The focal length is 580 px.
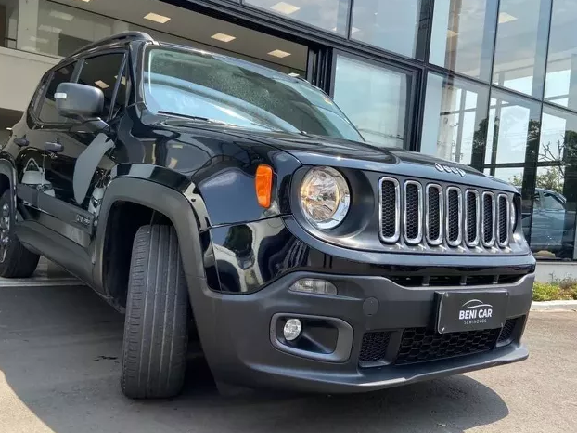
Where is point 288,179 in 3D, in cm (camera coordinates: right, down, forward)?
(0, -14, 219)

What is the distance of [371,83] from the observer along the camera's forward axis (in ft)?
26.8

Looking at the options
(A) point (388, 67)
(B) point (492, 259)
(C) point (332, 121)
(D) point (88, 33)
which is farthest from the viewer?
(D) point (88, 33)

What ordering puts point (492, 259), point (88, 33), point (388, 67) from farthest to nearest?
point (88, 33) > point (388, 67) > point (492, 259)

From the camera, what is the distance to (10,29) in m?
12.9

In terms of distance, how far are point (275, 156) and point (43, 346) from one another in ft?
6.81

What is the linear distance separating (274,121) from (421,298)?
1.44 meters

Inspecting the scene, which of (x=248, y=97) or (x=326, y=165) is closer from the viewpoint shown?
(x=326, y=165)

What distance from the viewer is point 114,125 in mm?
3106

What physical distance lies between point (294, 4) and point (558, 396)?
5.50 m

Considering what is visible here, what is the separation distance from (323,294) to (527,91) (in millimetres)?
9241

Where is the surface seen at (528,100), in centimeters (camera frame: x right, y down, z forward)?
(417, -201, 1016)

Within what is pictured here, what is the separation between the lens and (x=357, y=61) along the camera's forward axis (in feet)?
26.0

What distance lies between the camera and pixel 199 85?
329 cm

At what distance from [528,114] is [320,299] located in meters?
9.25

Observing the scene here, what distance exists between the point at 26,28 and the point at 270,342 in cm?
1318

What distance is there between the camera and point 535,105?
1027 centimetres

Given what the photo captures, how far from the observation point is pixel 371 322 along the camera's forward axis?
86.8 inches

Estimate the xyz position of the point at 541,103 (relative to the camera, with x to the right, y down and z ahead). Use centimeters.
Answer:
(448, -200, 1035)

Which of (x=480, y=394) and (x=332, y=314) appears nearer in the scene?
(x=332, y=314)

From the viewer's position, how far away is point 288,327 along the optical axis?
2.21m

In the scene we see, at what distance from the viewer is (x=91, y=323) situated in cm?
397
